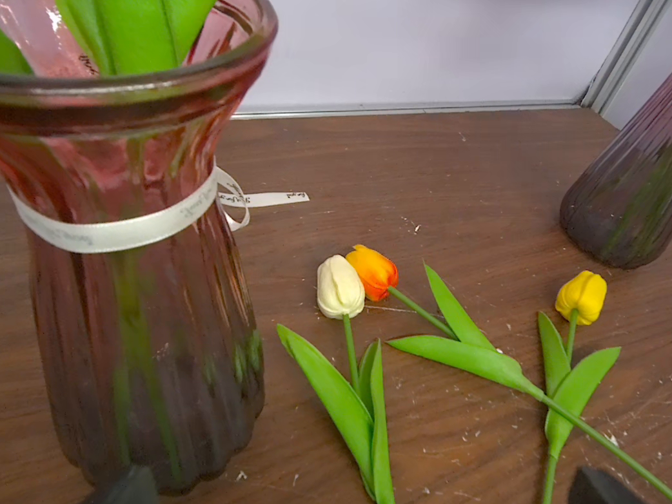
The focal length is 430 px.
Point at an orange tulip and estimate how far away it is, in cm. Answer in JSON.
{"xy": [375, 268], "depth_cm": 33.3}
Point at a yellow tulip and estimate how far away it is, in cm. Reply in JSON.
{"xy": [582, 295], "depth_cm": 36.1}
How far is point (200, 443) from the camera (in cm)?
20.0
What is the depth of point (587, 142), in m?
0.627
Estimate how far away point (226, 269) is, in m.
0.171
